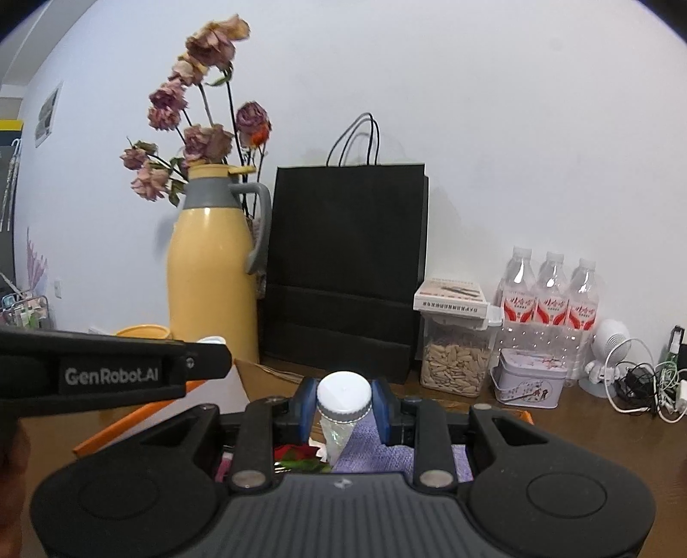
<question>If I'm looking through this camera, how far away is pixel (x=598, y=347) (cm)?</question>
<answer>42.3cm</answer>
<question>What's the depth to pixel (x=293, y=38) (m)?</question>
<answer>0.515m</answer>
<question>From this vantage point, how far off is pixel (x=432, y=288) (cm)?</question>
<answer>44.3cm</answer>
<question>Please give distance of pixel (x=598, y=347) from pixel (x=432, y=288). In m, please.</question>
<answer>0.332m</answer>
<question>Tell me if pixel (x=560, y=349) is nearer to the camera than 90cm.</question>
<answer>yes</answer>
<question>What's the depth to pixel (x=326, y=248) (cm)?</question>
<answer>49.2cm</answer>
